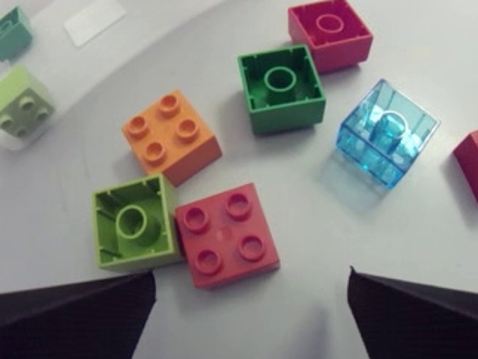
[request] If the screen darkens row by row starting at the bottom, which of the crimson brick at (331, 31) or the coral brick at (227, 233) goes dark first?
[reply] the coral brick
[request] From the camera's view, does putting your hand on the right side of the orange brick at (172, 134) and pushing move the orange brick at (172, 134) toward the crimson brick at (331, 31)?
[reply] no
[request] If a divider is placed between the crimson brick at (331, 31) and the coral brick at (227, 233), on which side of it in the image does the crimson brick at (331, 31) end up, right or left?
[reply] right
